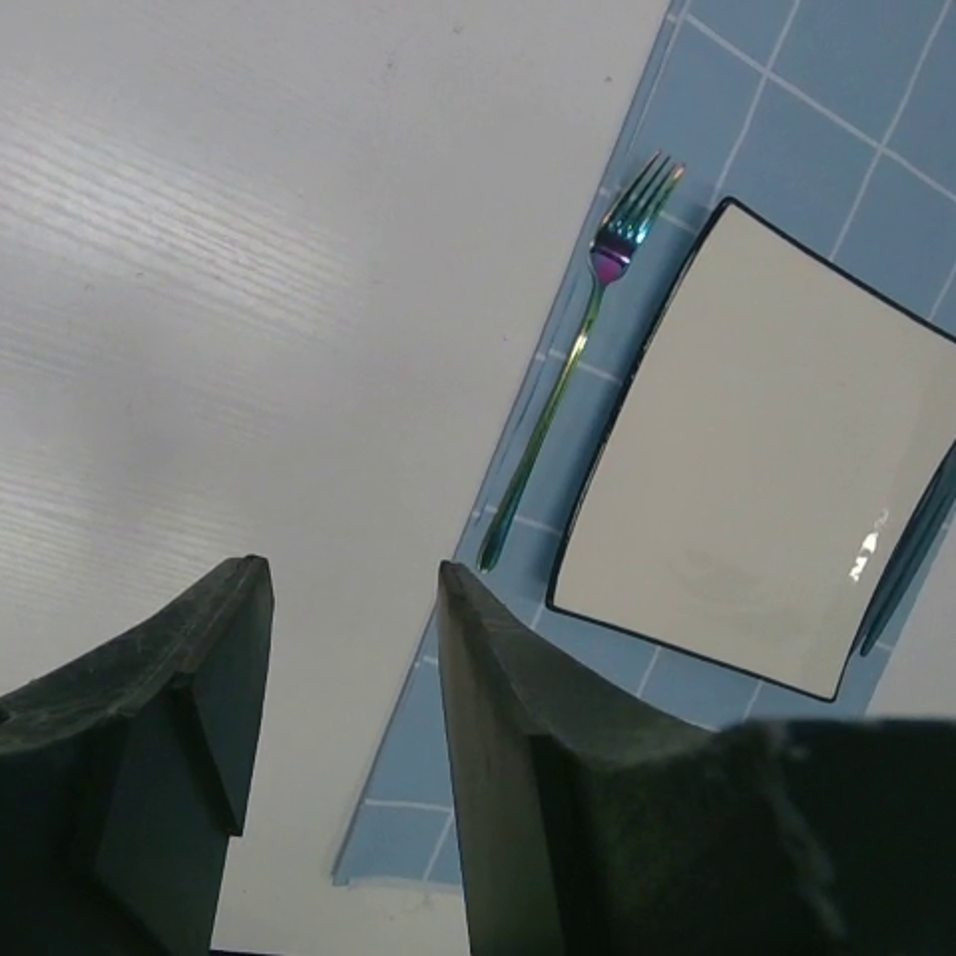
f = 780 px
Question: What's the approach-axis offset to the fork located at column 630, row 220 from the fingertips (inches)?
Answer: ~9.9 in

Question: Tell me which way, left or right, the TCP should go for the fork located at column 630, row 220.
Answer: Right

